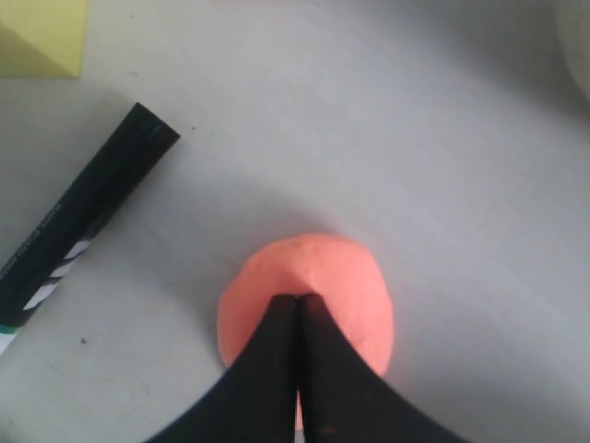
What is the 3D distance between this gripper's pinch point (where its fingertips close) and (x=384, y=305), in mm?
26

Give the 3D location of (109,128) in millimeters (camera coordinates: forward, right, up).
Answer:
(150, -60, 24)

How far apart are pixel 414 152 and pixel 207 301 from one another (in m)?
0.078

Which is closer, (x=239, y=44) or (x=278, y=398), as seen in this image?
(x=278, y=398)

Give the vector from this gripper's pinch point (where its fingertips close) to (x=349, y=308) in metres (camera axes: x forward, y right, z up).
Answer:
(0.001, 0.013, 0.006)

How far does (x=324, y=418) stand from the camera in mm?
66

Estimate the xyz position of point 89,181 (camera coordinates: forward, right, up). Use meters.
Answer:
(0.132, -0.059, 0.006)

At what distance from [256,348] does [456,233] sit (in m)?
0.076

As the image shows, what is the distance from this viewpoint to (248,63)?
14.8 centimetres

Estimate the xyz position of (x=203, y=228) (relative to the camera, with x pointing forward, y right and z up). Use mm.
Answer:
(143, -28, -8)

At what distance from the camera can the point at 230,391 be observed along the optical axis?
0.243 ft

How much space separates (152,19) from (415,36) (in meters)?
0.087

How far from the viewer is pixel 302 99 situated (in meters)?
0.145

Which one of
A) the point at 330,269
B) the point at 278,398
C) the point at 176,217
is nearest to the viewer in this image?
the point at 278,398

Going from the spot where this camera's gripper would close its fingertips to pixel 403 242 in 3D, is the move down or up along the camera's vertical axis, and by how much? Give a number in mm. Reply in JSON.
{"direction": "up", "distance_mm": 22}

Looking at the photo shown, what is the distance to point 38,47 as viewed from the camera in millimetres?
131

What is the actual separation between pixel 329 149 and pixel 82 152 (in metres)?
0.080

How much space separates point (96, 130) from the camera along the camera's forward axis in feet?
0.492

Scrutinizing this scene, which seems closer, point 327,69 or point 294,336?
point 294,336

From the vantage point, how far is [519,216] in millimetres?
136

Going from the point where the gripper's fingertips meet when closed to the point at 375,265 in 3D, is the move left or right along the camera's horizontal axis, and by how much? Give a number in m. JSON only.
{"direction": "right", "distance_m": 0.022}

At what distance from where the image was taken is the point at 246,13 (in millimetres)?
151

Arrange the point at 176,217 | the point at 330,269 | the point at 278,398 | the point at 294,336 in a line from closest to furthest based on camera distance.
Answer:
the point at 278,398 → the point at 294,336 → the point at 330,269 → the point at 176,217

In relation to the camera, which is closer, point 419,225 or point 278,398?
point 278,398

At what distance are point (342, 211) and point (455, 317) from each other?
0.045 m

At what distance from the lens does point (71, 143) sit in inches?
5.91
